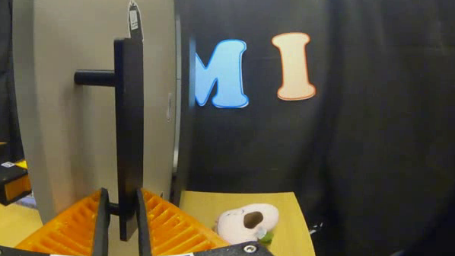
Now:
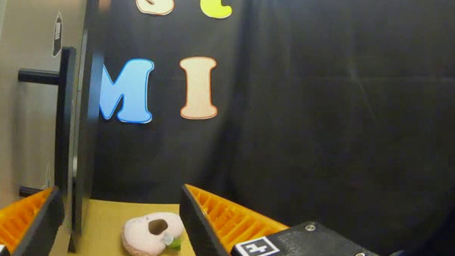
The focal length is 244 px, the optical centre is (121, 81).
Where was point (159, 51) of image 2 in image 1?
[249, 30]
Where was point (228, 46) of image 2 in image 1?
[318, 19]
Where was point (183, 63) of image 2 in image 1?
[276, 41]
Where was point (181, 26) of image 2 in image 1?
[267, 2]
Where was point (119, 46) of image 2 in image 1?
[208, 28]
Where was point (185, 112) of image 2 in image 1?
[282, 93]
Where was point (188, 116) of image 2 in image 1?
[285, 98]
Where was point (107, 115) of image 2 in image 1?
[202, 101]
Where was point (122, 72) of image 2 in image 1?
[213, 55]
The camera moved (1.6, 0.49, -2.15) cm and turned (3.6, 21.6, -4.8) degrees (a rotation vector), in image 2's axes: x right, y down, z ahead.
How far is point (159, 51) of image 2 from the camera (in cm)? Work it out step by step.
Match in image 1: (249, 30)
Lens distortion: too large to triangulate
Depth by eye ~ 99.7 cm
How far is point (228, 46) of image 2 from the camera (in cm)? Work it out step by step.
Match in image 1: (318, 19)
Lens distortion: too large to triangulate
Depth by eye ~ 99.2 cm
